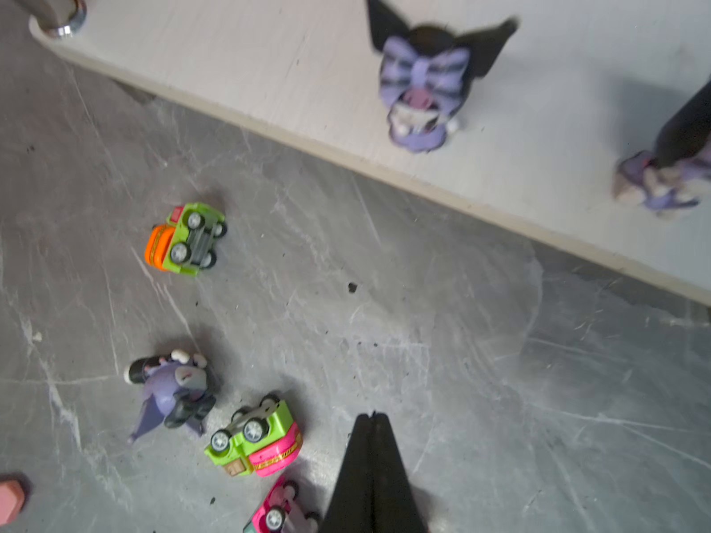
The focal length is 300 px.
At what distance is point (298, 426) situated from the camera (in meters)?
0.208

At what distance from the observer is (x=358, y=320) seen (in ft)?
0.698

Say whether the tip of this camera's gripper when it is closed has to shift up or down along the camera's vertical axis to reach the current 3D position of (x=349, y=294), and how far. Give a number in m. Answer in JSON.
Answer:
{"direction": "up", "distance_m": 0.029}

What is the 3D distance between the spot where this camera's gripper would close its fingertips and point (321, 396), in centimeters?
12.2

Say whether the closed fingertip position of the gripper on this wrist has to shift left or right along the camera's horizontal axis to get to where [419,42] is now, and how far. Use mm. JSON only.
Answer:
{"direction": "right", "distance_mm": 18}

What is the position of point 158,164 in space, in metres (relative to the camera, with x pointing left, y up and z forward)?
(0.158, 0.077, 0.247)

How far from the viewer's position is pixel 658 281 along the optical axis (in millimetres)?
142

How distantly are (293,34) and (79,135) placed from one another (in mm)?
214

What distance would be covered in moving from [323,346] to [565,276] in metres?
0.174

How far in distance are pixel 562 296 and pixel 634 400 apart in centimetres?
7.3

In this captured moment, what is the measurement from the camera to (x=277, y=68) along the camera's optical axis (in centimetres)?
17.2

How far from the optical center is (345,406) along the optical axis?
20.6 cm

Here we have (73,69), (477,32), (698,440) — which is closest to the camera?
(477,32)

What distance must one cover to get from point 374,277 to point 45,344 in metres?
0.252

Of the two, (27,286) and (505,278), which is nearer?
(505,278)

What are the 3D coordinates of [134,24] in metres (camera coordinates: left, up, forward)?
(0.136, 0.140, 0.188)

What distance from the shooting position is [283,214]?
0.229 metres

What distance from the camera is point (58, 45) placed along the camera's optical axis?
0.638ft

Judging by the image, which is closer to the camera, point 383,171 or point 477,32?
point 477,32

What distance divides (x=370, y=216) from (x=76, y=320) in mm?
234

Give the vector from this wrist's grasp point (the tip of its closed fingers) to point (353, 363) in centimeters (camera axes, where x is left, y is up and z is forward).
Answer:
(0.5, -1.5, 11.4)

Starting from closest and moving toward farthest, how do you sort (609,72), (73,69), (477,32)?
(477,32) → (609,72) → (73,69)

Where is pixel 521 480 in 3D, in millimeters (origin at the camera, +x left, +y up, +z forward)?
(-106, -127, 188)

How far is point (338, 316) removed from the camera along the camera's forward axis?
0.215 metres

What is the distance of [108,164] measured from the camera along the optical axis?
253 mm

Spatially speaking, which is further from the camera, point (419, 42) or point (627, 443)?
point (627, 443)

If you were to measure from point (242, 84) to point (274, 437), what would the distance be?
196 mm
